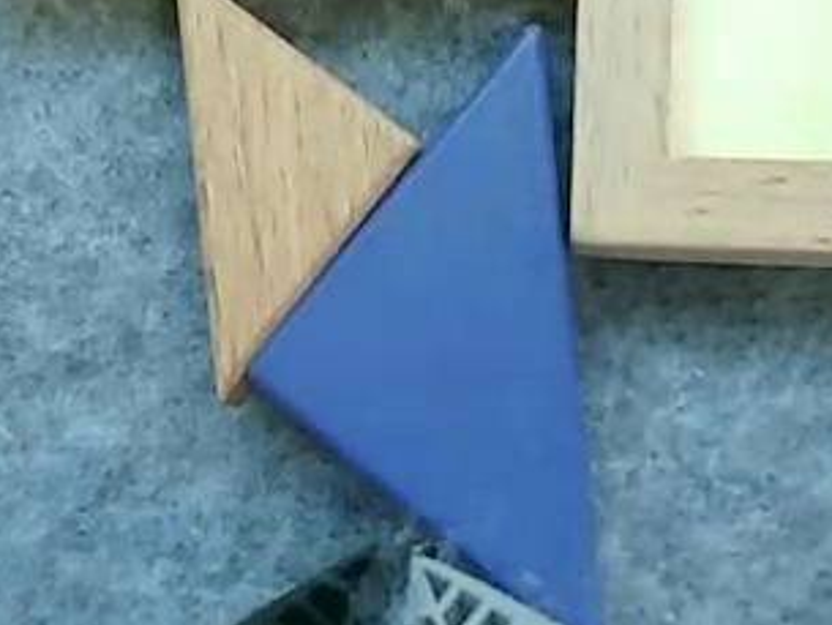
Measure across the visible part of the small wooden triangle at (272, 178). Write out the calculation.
Physical size ≈ 2.2 cm
Edges: (198, 186), (404, 166)
Apparent size = sqrt((404 - 198)^2 + (186 - 166)^2) = 207 px
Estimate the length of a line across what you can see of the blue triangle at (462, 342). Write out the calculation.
Physical size ≈ 3.3 cm
Edges: (256, 361), (574, 332)
Apparent size = sqrt((574 - 256)^2 + (361 - 332)^2) = 319 px
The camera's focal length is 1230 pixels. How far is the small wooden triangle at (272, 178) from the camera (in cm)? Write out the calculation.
Distance = focal length * physical size / apparent size = 1230 * 2.2 / 207 = 13.1 cm
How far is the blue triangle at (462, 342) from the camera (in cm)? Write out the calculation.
Distance = focal length * physical size / apparent size = 1230 * 3.3 / 319 = 12.7 cm
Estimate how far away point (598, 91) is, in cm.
12.7
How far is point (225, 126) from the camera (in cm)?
13.1
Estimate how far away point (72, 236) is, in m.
0.140
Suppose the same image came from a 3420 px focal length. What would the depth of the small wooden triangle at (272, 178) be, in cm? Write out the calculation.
Distance = focal length * physical size / apparent size = 3420 * 2.2 / 207 = 36.3 cm
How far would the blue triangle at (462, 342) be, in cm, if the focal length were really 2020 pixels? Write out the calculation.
Distance = focal length * physical size / apparent size = 2020 * 3.3 / 319 = 20.9 cm
